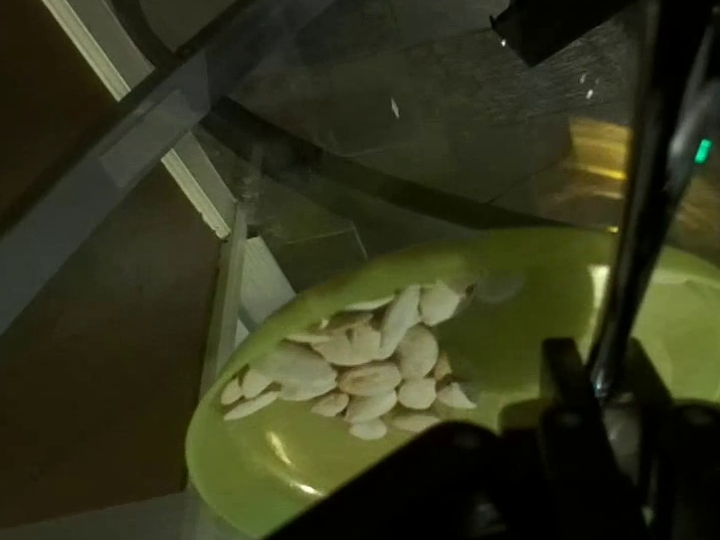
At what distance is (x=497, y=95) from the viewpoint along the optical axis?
1027 millimetres

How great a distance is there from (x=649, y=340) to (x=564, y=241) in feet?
0.185

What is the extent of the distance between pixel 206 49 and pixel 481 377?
1.310 feet

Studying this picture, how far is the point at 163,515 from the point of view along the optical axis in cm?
29.3

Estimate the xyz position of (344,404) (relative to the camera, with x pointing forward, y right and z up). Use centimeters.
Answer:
(22.0, -0.4, -4.0)

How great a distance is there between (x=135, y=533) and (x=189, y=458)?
0.111 metres

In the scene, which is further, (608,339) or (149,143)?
(149,143)

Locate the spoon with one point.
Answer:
(645, 203)

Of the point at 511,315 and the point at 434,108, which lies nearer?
the point at 511,315

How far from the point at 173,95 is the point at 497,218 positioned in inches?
9.91

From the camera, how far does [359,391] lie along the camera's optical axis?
207 millimetres

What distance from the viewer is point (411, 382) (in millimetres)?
209

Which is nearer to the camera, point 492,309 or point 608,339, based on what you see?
point 608,339

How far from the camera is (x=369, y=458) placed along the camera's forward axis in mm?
250

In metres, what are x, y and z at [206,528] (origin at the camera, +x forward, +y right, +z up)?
(0.302, -0.060, -0.104)

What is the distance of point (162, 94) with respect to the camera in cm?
51.6

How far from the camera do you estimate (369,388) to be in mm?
207

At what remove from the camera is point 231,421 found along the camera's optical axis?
22.1cm
